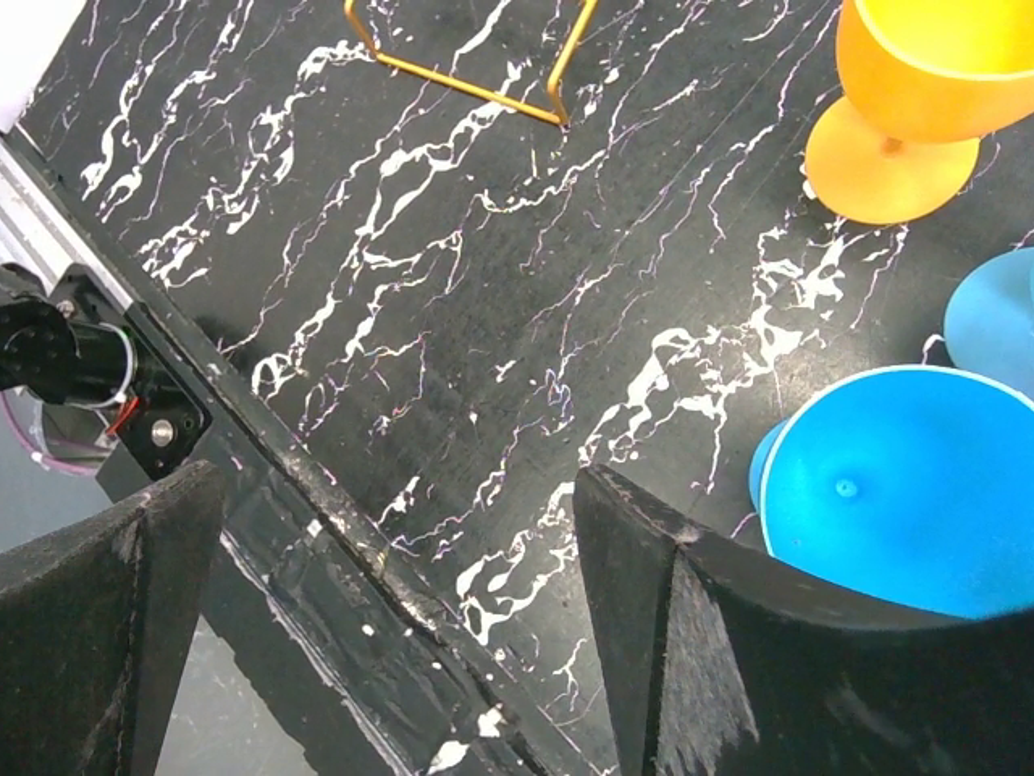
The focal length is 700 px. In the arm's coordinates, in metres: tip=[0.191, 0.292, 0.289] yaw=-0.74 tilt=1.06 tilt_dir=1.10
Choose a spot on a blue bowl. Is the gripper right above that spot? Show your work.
Blue bowl: pixel (926, 489)
Where the gripper would land: (617, 481)
Gap right in the image: about 0.131 m
Gap up in the image: about -0.005 m
Image right, in the arm's axes = (cos(yaw), sin(yaw)) = (cos(-0.74), sin(-0.74)) = (0.738, -0.674)
Image up, in the arm's axes = (-sin(yaw), cos(yaw)) = (0.674, 0.738)
Move = gap right * image right + gap up * image up = 0.131 * (0.738, -0.674) + (-0.005) * (0.674, 0.738) = (0.093, -0.092) m
Goal = tip + move = (0.191, 0.292) + (0.093, -0.092) = (0.284, 0.200) m
Distance to move = sqrt(0.093^2 + (-0.092)^2) = 0.131 m
Lined up (within 0.02 m)? 0.131 >= 0.02, so no
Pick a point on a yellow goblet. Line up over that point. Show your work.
Yellow goblet: pixel (987, 47)
Where the gripper would land: (617, 481)
Gap right in the image: about 0.162 m
Gap up in the image: about 0.161 m
Image right, in the arm's axes = (cos(yaw), sin(yaw)) = (cos(-0.74), sin(-0.74)) = (0.738, -0.674)
Image up, in the arm's axes = (-sin(yaw), cos(yaw)) = (0.674, 0.738)
Move = gap right * image right + gap up * image up = 0.162 * (0.738, -0.674) + 0.161 * (0.674, 0.738) = (0.228, 0.010) m
Goal = tip + move = (0.191, 0.292) + (0.228, 0.010) = (0.419, 0.302) m
Distance to move = sqrt(0.228^2 + 0.010^2) = 0.228 m
Lined up before moving (within 0.02 m)? 0.228 >= 0.02, so no
